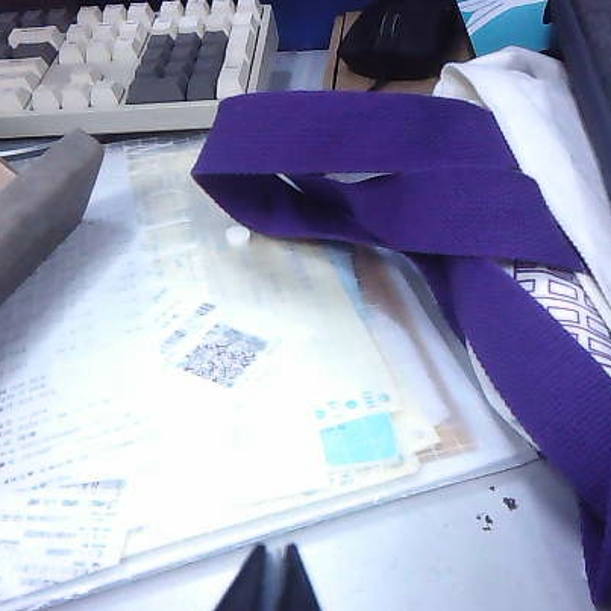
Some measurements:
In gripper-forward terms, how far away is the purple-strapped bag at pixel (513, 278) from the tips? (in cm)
Roughly 15.1 cm ahead of the tips.
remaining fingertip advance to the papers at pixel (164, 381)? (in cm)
Estimated 14.9 cm.
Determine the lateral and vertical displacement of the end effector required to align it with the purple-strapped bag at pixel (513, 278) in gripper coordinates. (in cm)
You'd move 6.8 cm right and 4.4 cm down.
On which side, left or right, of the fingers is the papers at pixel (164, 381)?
Easy: left.
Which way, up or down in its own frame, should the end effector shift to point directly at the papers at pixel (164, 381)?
It's down.
